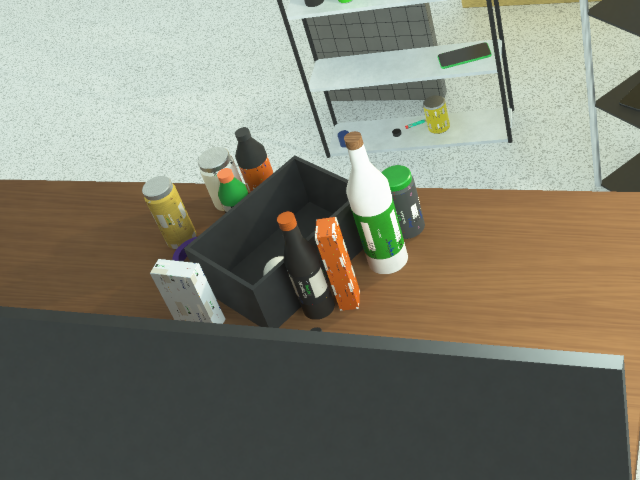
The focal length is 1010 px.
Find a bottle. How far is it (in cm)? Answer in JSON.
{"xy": [374, 211], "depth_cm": 176.6}
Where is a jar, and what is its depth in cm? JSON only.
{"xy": [405, 200], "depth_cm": 185.4}
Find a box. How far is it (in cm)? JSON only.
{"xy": [186, 291], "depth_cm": 180.7}
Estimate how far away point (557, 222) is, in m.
1.860
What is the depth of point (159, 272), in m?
1.800
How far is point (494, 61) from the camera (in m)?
3.084
